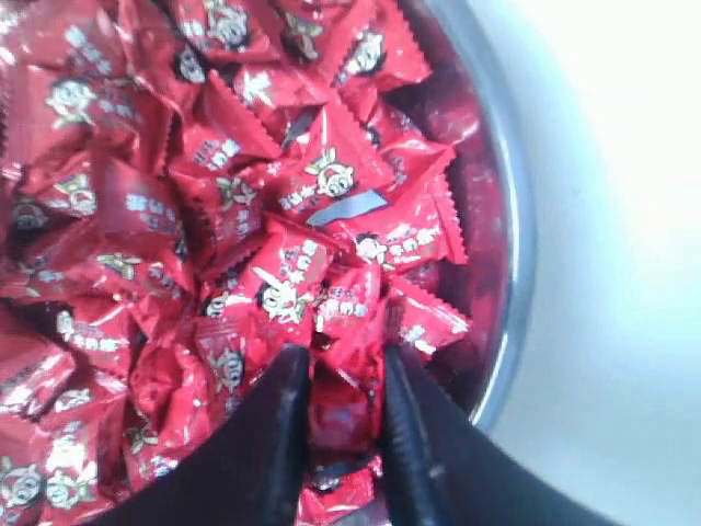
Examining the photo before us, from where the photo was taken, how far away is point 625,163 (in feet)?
0.633

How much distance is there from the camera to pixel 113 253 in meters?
0.150

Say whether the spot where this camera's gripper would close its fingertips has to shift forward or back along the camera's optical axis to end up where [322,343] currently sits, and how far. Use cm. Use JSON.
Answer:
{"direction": "forward", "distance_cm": 6.0}

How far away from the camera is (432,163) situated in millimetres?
168

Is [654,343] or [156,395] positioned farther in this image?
[654,343]

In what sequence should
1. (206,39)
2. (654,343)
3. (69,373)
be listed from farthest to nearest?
(654,343) > (69,373) > (206,39)

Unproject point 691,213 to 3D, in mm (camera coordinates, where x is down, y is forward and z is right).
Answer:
(-10, 198, 124)

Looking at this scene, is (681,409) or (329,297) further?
(681,409)

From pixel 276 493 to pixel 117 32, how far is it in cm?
13.6

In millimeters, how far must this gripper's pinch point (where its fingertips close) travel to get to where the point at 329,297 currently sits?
56

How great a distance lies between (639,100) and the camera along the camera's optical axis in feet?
0.619

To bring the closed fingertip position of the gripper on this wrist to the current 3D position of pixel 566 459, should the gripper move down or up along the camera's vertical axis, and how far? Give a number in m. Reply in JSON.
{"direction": "down", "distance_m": 0.054}

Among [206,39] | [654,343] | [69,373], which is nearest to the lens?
[206,39]

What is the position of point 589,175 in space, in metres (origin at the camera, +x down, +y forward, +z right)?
(-0.023, 0.193, 0.085)

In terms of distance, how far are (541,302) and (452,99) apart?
0.087m

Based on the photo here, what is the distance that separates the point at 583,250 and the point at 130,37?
0.535 ft

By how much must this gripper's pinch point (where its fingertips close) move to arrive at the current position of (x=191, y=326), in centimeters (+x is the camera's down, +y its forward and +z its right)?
(-0.6, 4.1, -4.6)

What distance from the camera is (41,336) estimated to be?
6.85 inches

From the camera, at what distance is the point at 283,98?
0.520ft

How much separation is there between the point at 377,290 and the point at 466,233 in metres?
0.034

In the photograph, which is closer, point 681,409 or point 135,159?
point 135,159

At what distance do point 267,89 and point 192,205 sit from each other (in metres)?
0.040

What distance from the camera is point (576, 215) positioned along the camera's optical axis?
0.640ft

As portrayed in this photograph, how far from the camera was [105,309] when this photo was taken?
173 millimetres

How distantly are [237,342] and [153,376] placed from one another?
0.026 m

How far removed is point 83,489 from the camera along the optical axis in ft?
0.541

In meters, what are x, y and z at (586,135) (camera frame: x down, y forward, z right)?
(-0.037, 0.190, 0.083)
